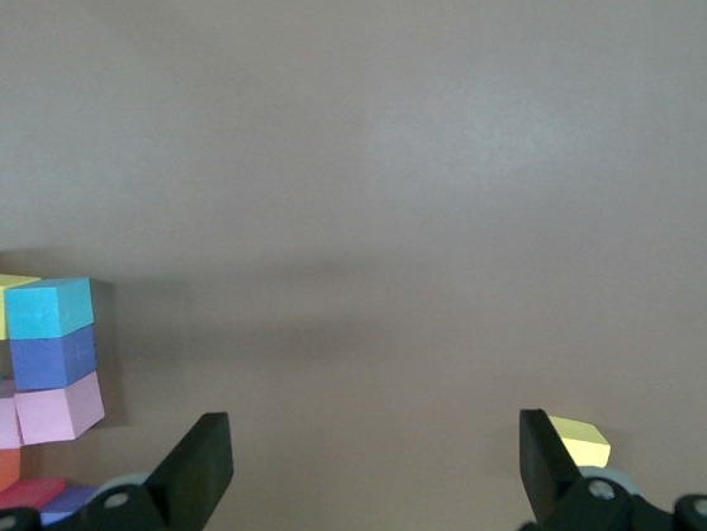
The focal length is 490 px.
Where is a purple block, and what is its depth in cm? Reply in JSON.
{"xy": [55, 361], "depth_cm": 56.2}
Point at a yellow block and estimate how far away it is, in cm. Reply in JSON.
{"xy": [589, 447], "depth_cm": 58.1}
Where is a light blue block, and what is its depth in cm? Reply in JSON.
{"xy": [48, 307], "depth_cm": 54.8}
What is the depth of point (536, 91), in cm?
58.8
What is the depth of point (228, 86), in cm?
58.5
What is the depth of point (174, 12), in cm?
57.6
